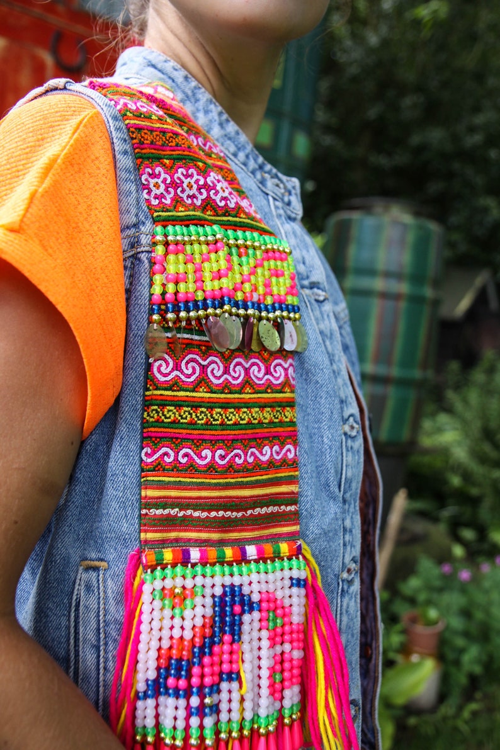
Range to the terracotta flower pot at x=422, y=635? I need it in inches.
99.0 in
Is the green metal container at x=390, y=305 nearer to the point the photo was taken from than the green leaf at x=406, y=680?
nope
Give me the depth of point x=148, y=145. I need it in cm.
110.9 cm
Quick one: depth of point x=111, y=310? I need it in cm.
105.4 cm
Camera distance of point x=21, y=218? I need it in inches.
39.9 in
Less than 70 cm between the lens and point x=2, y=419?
nope
